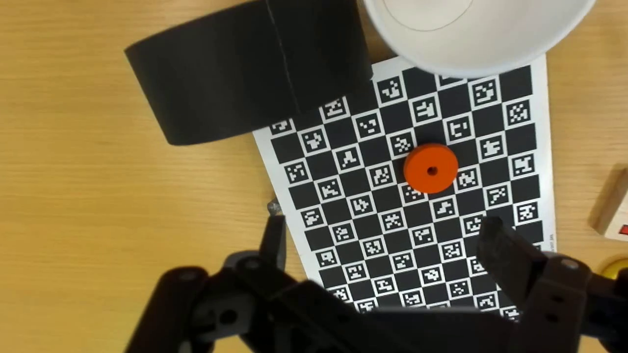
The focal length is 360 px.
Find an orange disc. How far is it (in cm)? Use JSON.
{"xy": [430, 167], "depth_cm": 26.4}
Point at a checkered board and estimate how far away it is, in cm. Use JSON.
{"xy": [384, 237], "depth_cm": 28.9}
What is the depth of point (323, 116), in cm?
25.3
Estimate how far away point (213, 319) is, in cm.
11.1
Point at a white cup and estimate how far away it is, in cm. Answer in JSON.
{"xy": [465, 38], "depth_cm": 18.3}
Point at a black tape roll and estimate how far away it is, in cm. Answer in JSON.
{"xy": [243, 67], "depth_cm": 14.4}
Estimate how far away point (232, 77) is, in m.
0.145
